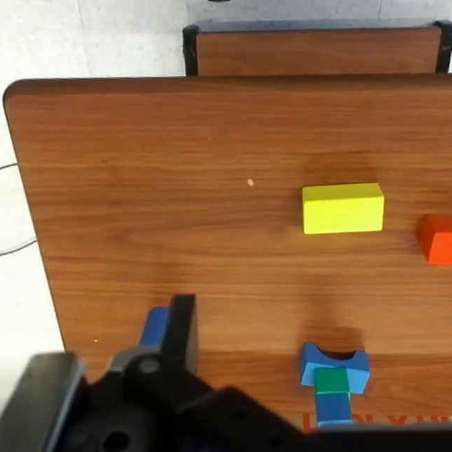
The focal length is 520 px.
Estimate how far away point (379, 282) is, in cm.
46.3
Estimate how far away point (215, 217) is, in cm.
43.6
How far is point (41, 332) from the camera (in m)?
1.54
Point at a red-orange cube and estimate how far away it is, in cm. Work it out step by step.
Pixel: (446, 240)
Endpoints: (444, 215), (444, 265)
Apparent size = 265 - 215 = 50 px
Actual size ≈ 4.1 cm
Depth = focal length · actual size / apparent size = 520 · 4.1 / 50 = 42.6 cm
